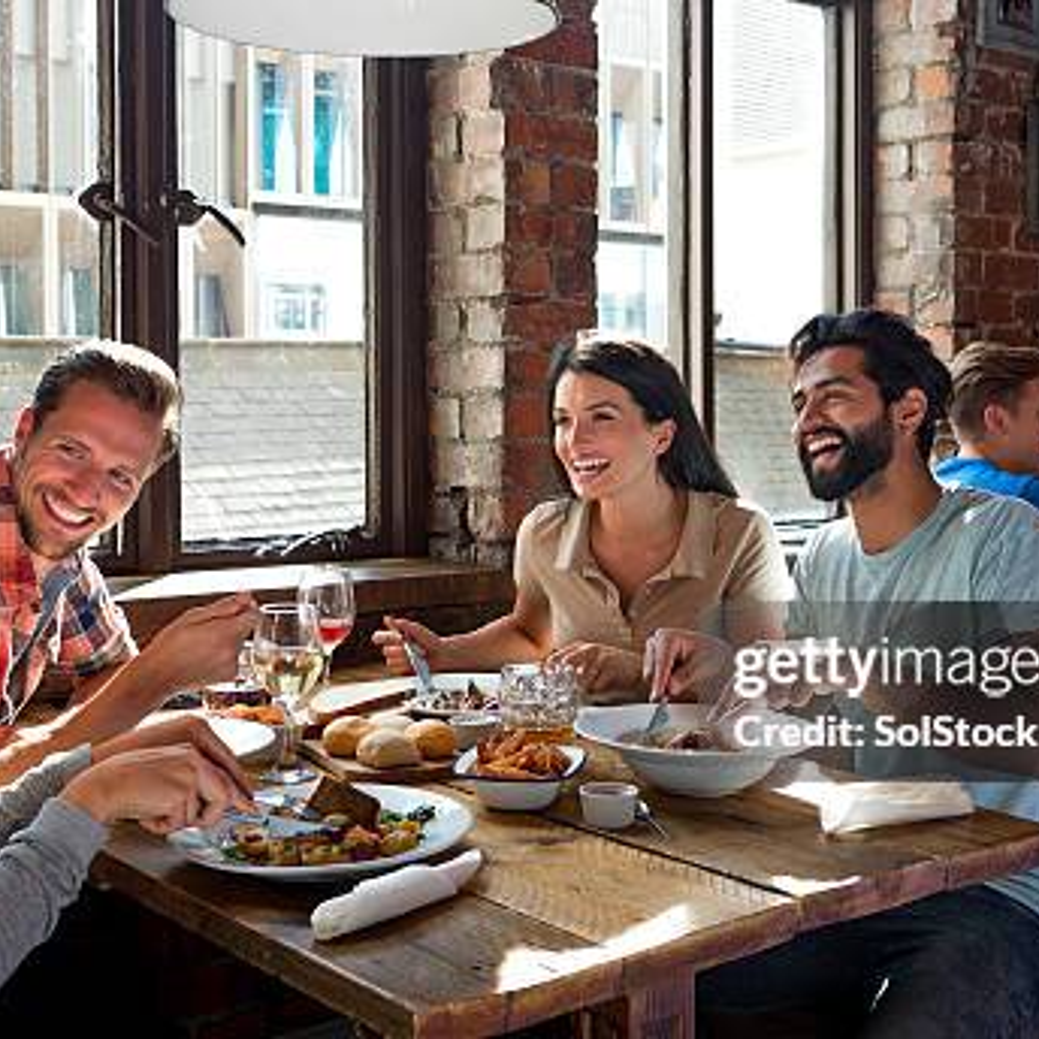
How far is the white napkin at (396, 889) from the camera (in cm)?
141.8
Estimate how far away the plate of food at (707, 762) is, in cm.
185.2
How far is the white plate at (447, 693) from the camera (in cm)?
235.3
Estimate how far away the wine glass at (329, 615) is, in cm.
206.2
